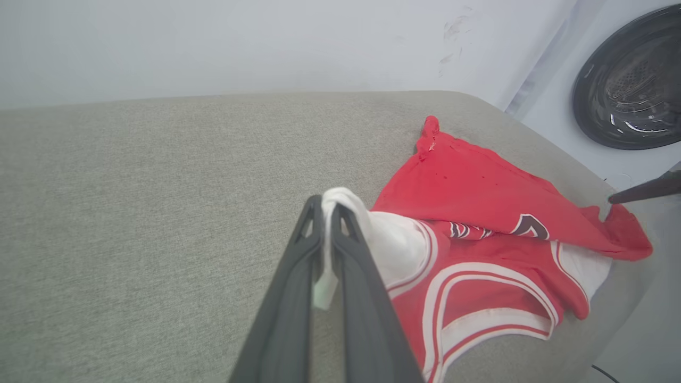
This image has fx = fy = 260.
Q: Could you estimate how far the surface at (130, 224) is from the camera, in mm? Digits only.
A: 214
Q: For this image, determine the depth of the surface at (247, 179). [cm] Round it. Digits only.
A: 28
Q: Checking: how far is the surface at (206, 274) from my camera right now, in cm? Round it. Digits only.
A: 20
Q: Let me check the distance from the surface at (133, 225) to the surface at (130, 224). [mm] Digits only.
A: 3
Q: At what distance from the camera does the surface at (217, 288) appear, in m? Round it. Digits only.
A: 0.19
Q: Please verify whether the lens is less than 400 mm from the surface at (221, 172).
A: yes
